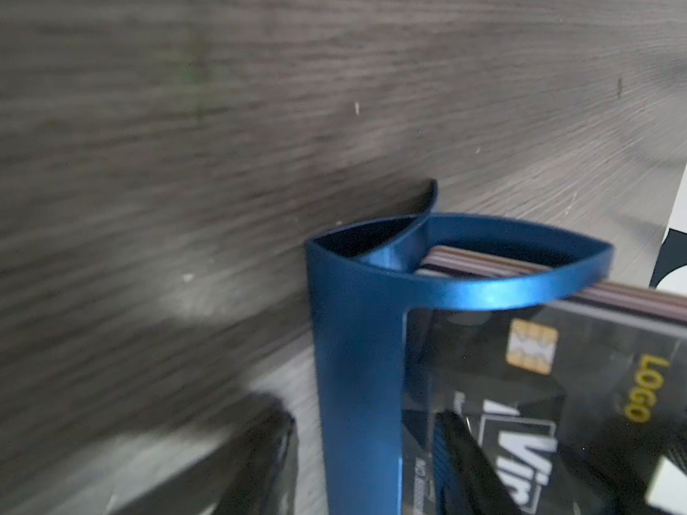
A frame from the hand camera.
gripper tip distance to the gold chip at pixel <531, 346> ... 5 centimetres
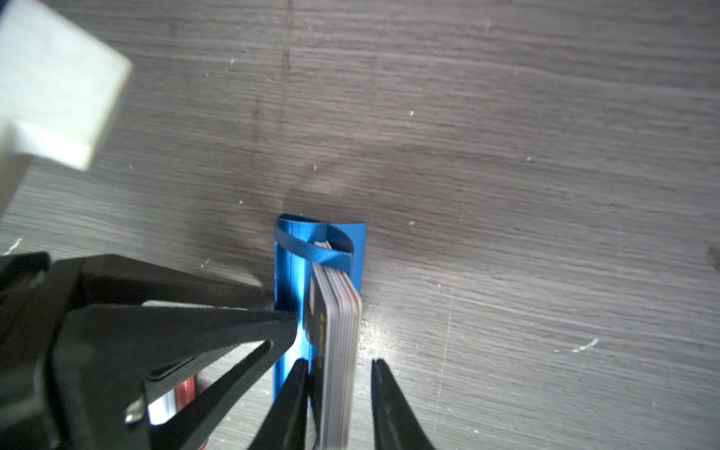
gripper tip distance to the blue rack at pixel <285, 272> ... 5 centimetres
